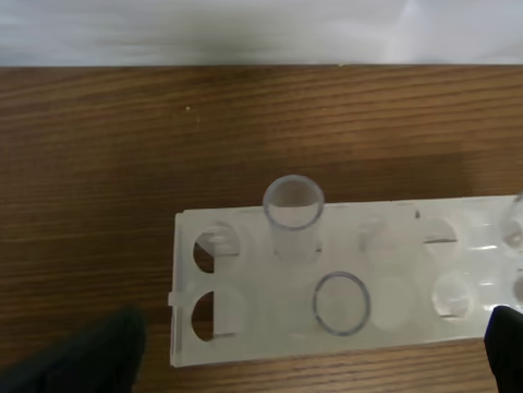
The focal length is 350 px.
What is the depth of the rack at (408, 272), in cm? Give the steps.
Physical size ≈ 5.5 cm
Opposite edges: (400, 201), (413, 344)
Apparent size = √((413 - 400)² + (344 - 201)²) = 144 px
Distance from the camera = focal length × physical size / apparent size = 350 × 5.5 / 144 = 13.4 cm
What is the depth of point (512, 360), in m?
0.081
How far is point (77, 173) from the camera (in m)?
0.230
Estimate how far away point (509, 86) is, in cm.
28.4
